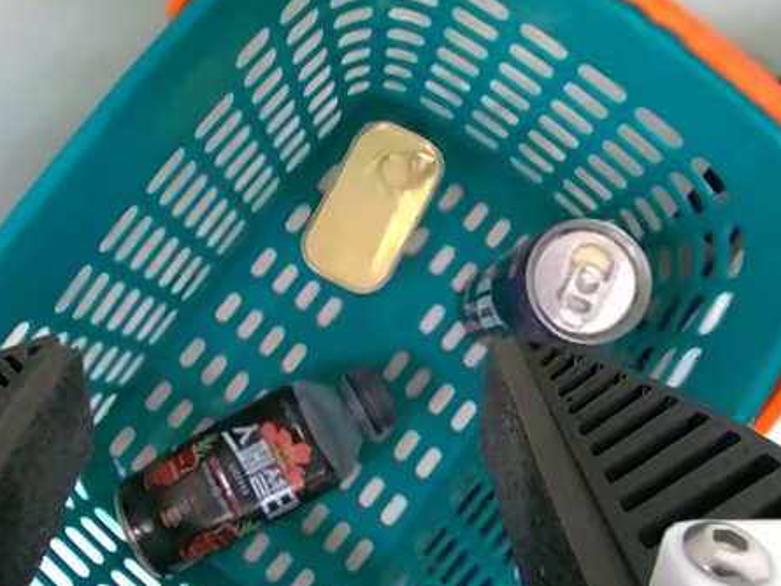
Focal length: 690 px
Does this frame include the basket? Return a boolean.
=> True
Point to a coffee bottle. Answer can't see it if you can't see it.
=> [234, 481]
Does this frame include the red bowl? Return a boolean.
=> False
